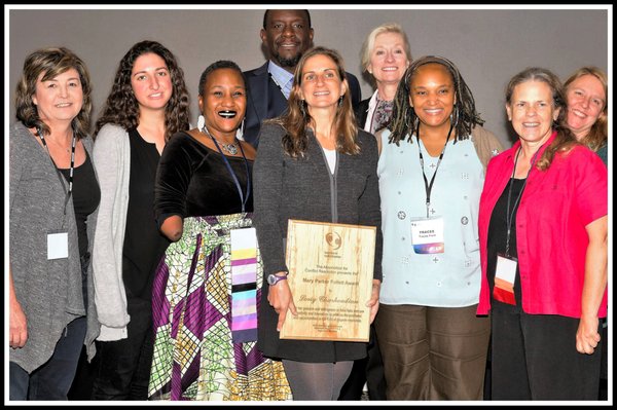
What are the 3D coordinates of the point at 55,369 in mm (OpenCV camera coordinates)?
(-1235, 802, 3076)

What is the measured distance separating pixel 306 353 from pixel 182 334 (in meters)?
0.63

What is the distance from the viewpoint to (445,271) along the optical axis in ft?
9.78

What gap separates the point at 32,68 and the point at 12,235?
822 mm

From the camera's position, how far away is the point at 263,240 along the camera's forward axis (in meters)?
2.79

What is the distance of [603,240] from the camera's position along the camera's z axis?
279 cm

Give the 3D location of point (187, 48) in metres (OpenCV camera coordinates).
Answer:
(-1.09, -1.41, 5.68)

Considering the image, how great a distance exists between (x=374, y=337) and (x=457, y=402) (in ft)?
3.09

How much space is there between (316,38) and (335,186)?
3.25 m

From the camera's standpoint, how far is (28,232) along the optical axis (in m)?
2.88

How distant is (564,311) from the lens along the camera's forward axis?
111 inches

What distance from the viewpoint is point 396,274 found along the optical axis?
119 inches

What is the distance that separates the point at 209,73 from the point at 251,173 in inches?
21.9

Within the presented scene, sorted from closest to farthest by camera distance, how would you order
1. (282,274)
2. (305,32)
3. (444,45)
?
(282,274) → (305,32) → (444,45)

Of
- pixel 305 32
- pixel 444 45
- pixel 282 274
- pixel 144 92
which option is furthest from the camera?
pixel 444 45

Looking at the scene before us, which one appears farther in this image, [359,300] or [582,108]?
[582,108]

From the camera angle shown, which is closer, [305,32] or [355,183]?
[355,183]

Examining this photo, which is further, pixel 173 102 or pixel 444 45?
pixel 444 45

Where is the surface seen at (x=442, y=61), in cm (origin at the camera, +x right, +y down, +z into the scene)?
(66, -70, 308)

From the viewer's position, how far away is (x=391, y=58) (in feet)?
13.3

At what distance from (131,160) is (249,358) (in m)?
1.16

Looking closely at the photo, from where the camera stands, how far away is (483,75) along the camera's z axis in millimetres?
5918

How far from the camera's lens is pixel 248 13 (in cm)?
576
